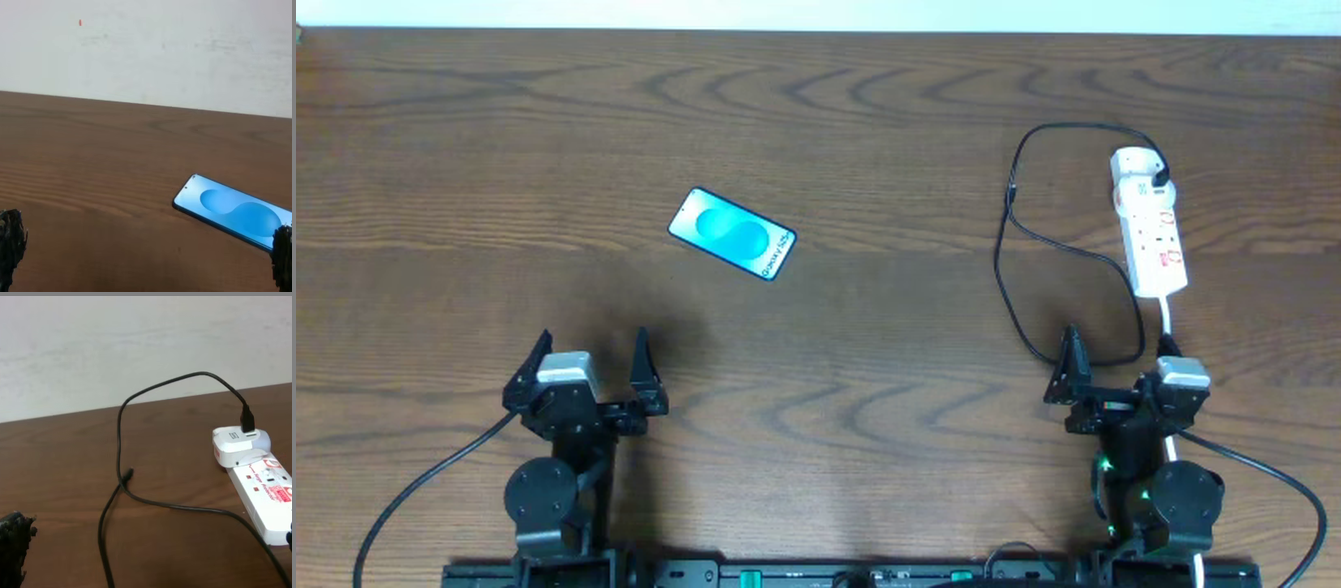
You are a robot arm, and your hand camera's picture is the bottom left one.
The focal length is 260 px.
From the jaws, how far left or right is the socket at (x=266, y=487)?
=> 12.4 centimetres to the right
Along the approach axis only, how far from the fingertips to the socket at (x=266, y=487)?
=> approx. 17.3 centimetres
